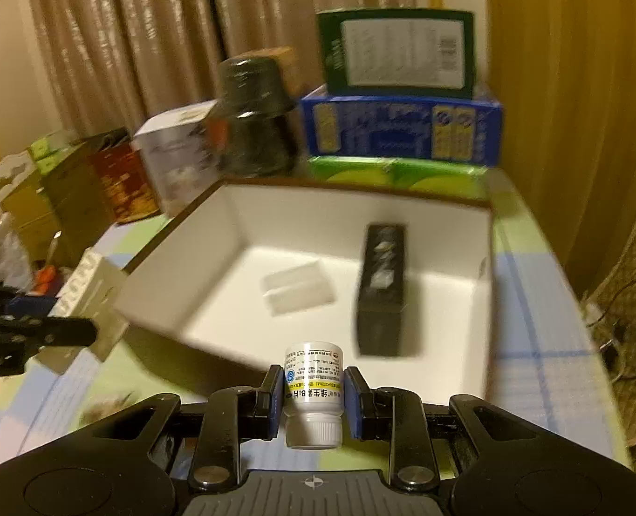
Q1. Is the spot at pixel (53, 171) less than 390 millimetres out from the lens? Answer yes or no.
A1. No

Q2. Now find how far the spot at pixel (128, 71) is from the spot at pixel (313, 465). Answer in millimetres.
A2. Roughly 1696 millimetres

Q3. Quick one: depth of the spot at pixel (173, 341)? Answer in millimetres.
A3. Roughly 240 millimetres

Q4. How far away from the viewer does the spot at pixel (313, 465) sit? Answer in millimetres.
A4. Roughly 260 millimetres

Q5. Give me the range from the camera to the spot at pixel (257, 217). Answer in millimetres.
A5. Roughly 470 millimetres

